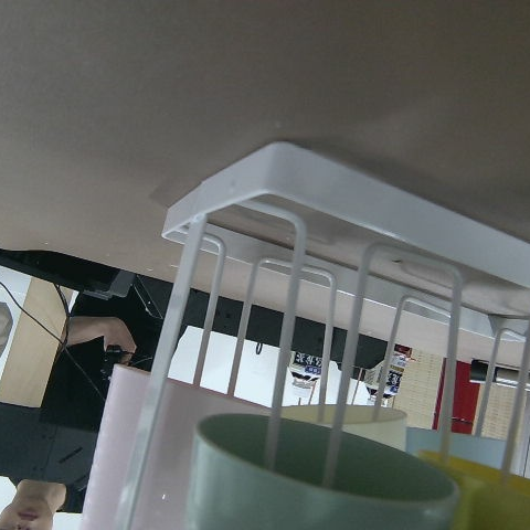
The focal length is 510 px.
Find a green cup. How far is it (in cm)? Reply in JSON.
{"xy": [385, 488], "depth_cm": 16.2}
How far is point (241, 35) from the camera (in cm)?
9.5
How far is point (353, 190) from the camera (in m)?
0.14
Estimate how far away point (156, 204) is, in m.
0.24
